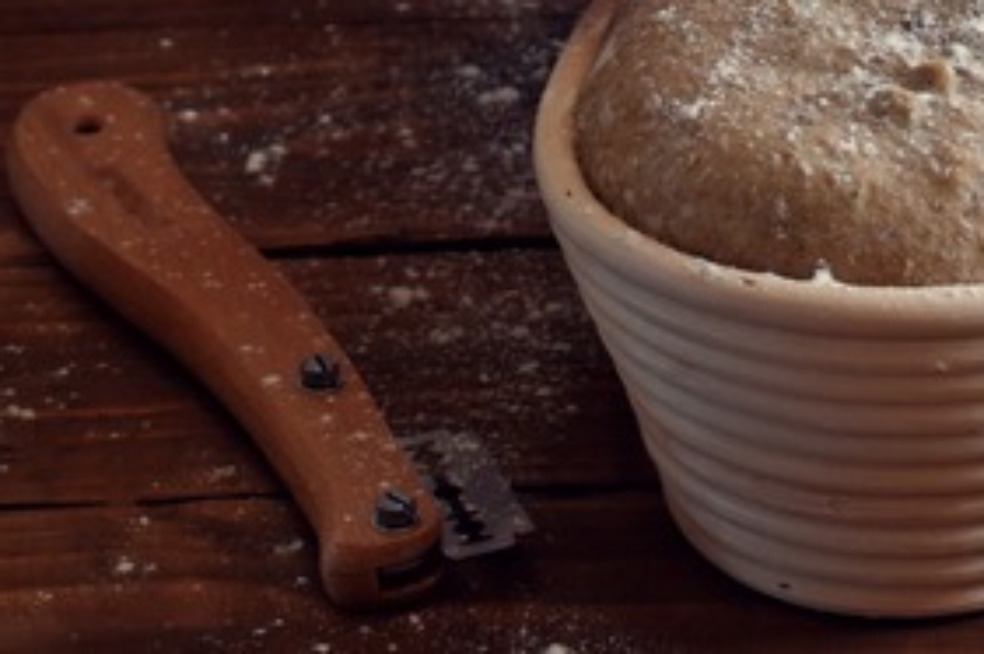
The wooden handle tool — how wide is it in reality? No need to be exact.
0.03 meters

I'd like the distance from the camera to the banneton proofing basket at pixel column 943, row 368.
[A] 1.43 meters
[B] 0.90 meters
[C] 2.27 meters
B

How much distance separates the camera from the wooden handle tool?
[A] 0.50 meters
[B] 1.01 meters
B

